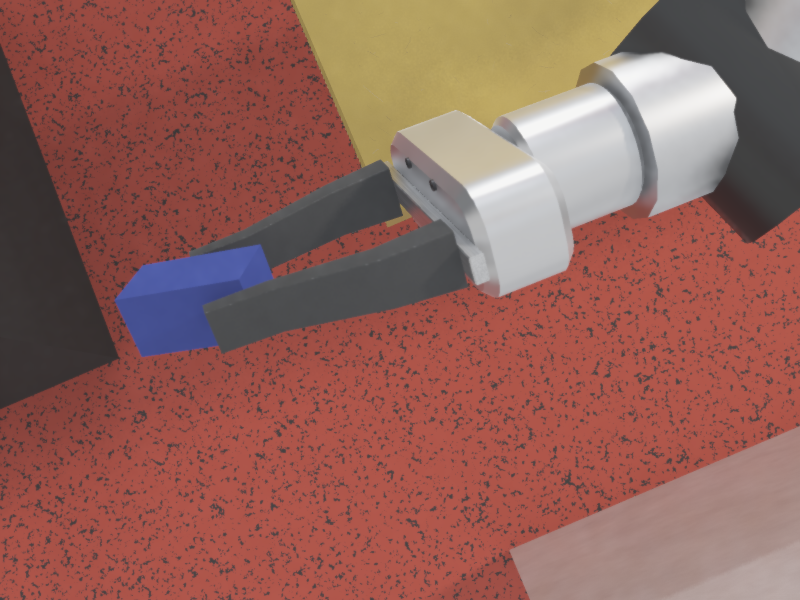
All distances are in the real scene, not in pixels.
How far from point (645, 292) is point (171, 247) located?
68.2 centimetres

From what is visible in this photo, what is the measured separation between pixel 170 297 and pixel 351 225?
0.099 metres

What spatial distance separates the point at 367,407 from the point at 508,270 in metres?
0.974

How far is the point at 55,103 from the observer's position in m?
1.398

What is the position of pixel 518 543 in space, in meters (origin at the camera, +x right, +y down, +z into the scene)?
(0.162, 0.333, 1.280)

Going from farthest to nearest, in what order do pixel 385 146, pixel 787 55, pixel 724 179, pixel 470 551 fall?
1. pixel 470 551
2. pixel 385 146
3. pixel 724 179
4. pixel 787 55

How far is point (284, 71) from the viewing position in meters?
1.384

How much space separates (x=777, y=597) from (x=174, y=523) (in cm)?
89.7

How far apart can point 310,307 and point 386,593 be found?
100.2 cm

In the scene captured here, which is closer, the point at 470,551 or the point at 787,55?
the point at 787,55

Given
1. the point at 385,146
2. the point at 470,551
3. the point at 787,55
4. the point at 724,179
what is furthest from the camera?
the point at 470,551

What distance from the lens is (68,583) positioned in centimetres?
130.8

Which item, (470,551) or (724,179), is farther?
(470,551)

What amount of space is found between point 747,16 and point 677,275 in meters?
0.966

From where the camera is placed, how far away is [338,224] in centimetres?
43.4

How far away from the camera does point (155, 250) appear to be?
53.59 inches

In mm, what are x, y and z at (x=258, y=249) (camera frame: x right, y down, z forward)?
(-58, -21, 386)

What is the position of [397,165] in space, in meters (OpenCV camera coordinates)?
(-0.001, -0.063, 0.441)

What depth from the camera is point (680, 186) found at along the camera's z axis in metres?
0.397

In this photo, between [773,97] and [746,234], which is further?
[746,234]

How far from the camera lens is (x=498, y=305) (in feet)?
4.339

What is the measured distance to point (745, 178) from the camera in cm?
39.7

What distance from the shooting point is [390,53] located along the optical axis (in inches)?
22.34
